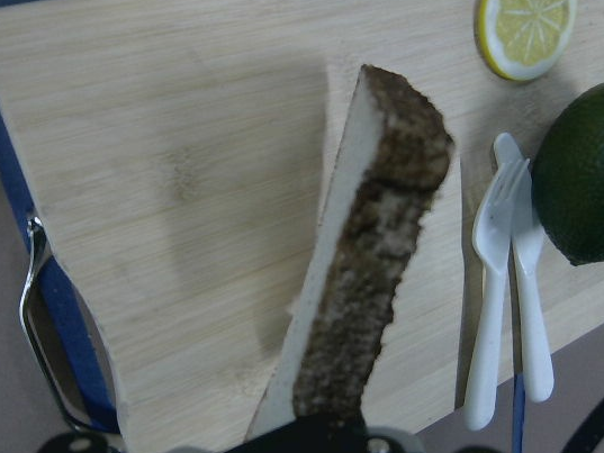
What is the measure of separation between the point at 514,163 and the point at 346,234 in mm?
179

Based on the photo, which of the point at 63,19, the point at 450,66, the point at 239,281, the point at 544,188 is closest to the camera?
the point at 63,19

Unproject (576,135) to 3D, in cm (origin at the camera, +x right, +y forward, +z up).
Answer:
(12.5, 24.1, 4.1)

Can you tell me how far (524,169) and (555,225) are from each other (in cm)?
3.0

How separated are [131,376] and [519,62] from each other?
8.59 inches

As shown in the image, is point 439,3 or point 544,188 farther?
point 544,188

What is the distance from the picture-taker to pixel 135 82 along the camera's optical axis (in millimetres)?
170

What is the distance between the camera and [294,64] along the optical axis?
0.642 ft

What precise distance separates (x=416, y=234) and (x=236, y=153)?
0.326 ft

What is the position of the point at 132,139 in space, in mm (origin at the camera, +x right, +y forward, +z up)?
(-57, 174, 29)

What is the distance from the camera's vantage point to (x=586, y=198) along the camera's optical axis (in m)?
0.238

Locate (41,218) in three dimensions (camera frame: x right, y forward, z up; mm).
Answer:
(-86, 169, 3)

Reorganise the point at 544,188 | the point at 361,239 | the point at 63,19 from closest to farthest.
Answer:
1. the point at 361,239
2. the point at 63,19
3. the point at 544,188

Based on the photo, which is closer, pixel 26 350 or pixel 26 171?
pixel 26 171

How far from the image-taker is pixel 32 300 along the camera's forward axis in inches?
7.31

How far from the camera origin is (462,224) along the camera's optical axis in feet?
0.867

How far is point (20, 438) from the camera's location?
198 millimetres

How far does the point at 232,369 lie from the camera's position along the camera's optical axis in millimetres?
215

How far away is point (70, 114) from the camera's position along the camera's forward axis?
0.163m

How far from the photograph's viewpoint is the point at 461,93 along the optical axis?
0.241m

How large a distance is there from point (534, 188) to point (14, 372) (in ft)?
0.811

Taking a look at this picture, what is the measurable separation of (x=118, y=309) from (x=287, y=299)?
6.8cm
